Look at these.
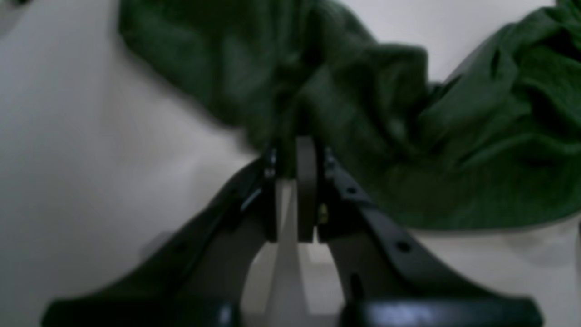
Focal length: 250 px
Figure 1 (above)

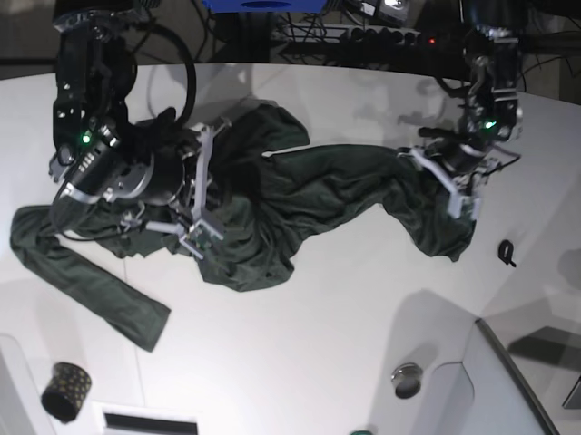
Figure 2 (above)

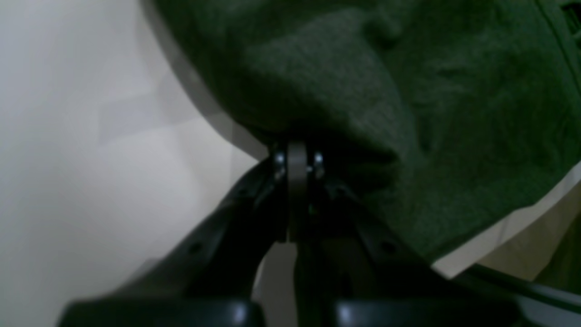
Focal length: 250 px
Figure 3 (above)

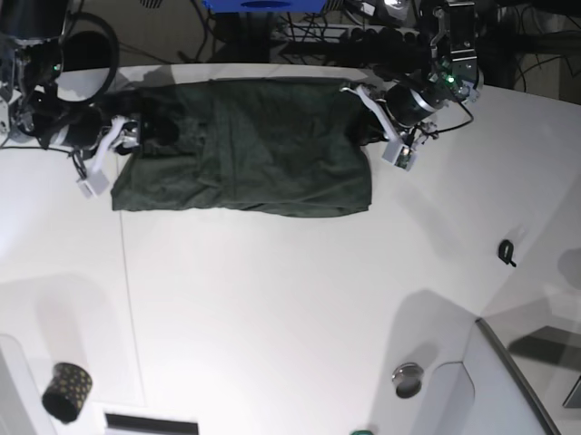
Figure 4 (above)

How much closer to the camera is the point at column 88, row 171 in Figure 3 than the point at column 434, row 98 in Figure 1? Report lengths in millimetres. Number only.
36
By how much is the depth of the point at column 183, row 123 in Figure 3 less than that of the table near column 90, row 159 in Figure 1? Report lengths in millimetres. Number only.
37
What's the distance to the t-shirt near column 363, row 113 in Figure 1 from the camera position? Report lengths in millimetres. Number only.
139
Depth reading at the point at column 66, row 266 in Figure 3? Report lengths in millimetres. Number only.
97
